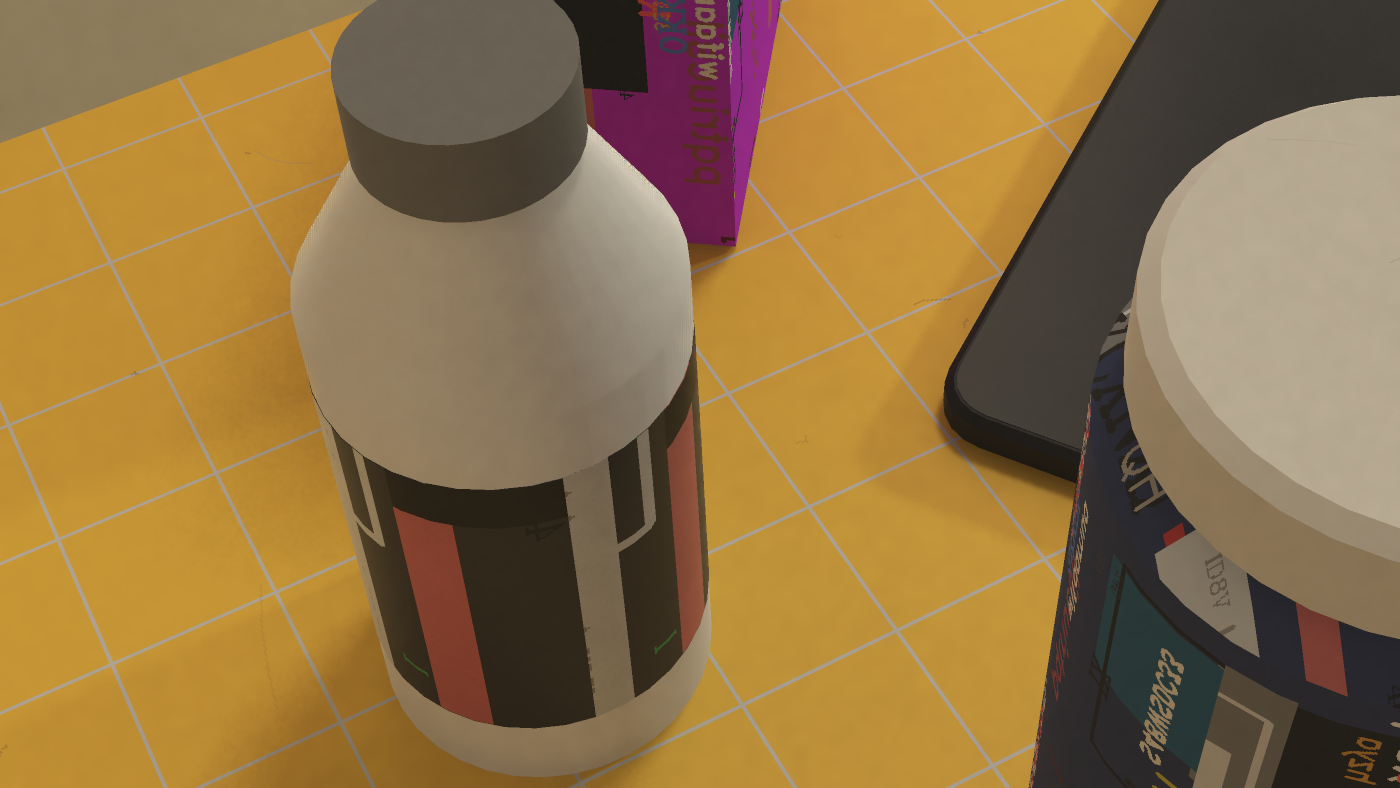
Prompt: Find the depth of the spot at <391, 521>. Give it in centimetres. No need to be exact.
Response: 30

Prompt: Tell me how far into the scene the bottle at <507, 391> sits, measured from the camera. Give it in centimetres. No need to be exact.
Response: 28

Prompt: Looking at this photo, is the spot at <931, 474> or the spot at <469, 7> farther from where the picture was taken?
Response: spot at <931, 474>

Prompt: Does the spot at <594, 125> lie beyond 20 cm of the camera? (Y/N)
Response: Y.

